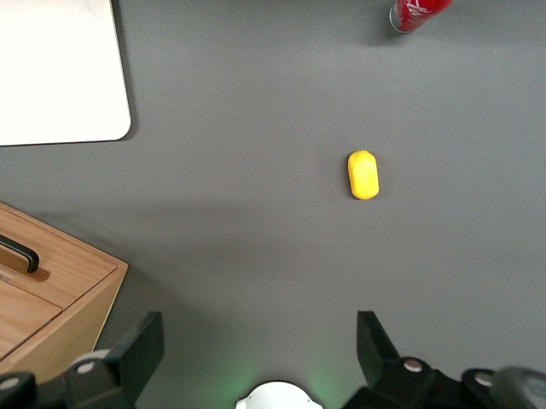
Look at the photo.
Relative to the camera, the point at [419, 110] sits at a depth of 0.53 meters.
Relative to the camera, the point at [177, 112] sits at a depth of 0.55 meters.
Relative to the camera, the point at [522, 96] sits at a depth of 0.52 meters.
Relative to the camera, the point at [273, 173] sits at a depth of 0.57 meters.
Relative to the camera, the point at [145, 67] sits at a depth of 0.53 meters.
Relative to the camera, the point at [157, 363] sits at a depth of 0.13 meters.
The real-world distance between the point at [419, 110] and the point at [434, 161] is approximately 0.09 meters.
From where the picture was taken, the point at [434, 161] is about 0.55 meters away.
